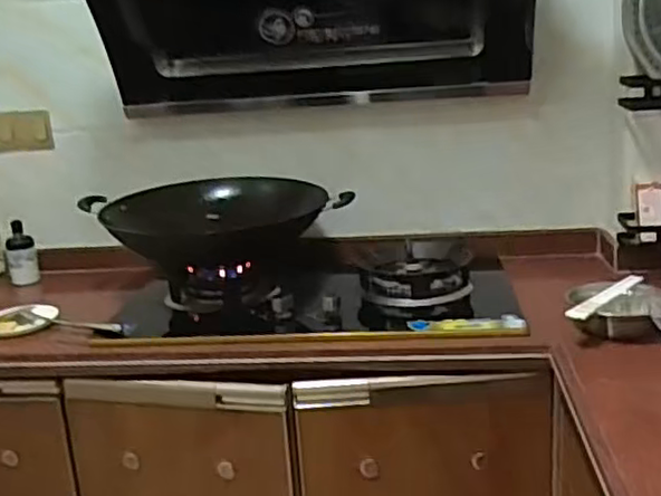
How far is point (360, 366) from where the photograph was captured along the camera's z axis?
1.24m

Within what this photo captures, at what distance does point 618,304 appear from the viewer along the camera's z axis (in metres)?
1.25

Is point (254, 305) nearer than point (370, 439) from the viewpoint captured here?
No

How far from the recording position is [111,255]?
5.982 feet

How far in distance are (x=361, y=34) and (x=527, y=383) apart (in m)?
0.78

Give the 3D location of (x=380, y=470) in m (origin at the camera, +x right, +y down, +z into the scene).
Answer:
(0.086, 0.386, 1.274)

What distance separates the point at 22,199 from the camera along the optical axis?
69.19 inches

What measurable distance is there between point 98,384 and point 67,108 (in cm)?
68.7

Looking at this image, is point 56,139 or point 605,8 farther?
point 56,139

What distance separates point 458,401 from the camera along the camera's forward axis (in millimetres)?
1243

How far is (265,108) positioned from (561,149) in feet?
2.34

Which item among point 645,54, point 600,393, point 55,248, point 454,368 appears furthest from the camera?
point 55,248

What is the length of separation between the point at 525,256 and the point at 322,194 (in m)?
0.47

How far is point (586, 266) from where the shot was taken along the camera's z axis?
1575 millimetres

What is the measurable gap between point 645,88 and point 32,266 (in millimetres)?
1410

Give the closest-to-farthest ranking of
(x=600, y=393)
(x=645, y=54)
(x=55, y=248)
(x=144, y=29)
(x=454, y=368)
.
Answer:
(x=600, y=393) < (x=454, y=368) < (x=645, y=54) < (x=144, y=29) < (x=55, y=248)

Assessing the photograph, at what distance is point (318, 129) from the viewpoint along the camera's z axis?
184.7 centimetres

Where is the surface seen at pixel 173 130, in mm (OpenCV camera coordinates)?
(-377, -283, 1773)

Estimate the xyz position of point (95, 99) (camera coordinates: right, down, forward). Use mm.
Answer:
(-536, -338, 1686)

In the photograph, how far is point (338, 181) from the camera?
72.29 inches

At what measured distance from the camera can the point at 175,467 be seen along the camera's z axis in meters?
1.43

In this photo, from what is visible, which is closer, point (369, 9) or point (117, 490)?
point (117, 490)

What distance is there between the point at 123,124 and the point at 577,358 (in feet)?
3.73
